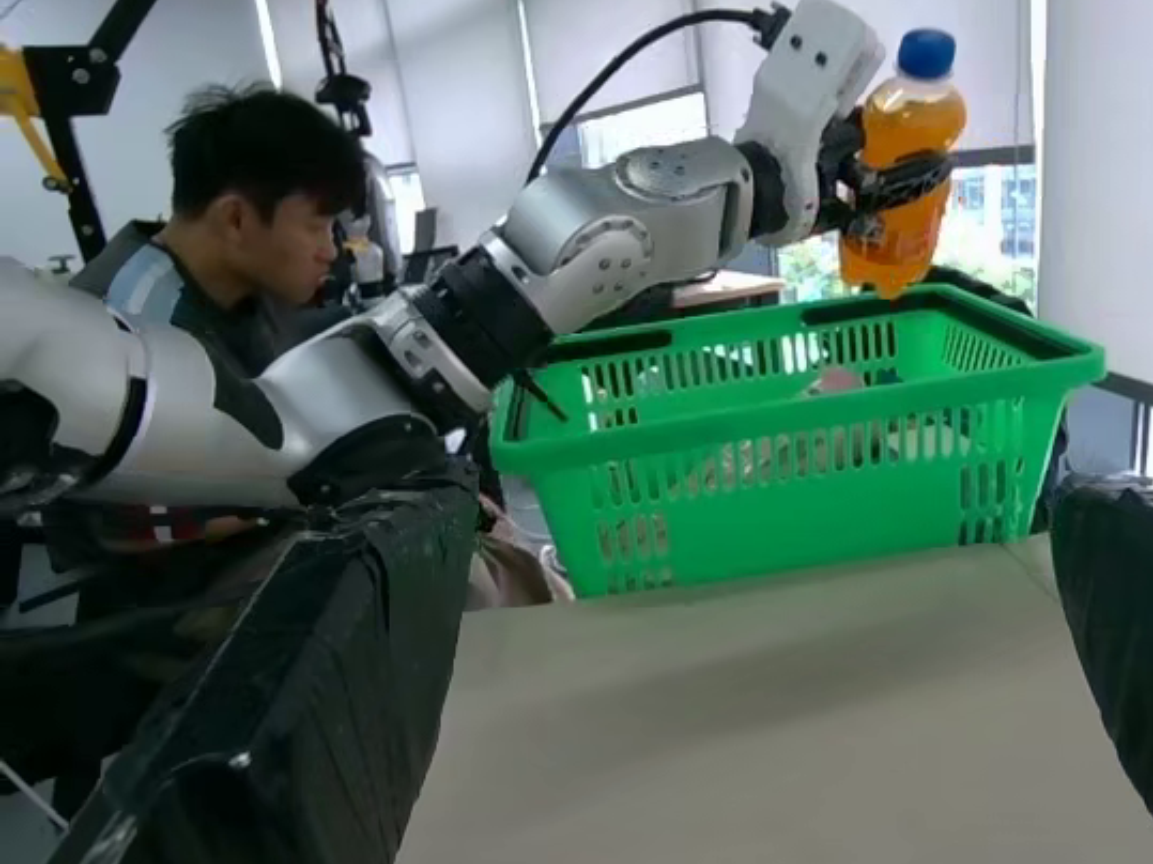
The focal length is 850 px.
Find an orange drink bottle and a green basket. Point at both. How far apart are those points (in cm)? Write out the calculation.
Orange drink bottle: pixel (908, 240), depth: about 51.3 cm
Green basket: pixel (792, 454), depth: about 52.8 cm
Gap in the image plane: about 14.7 cm
Depth gap = 52.8 - 51.3 = 1.5 cm
Total distance = sqrt(gap in the image plane^2 + depth gap^2) = sqrt(14.7^2 + 1.5^2) = 14.8 cm
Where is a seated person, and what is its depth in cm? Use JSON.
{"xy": [253, 212], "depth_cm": 92.0}
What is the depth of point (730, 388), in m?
0.769
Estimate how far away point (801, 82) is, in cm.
37.1
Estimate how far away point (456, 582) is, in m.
0.092
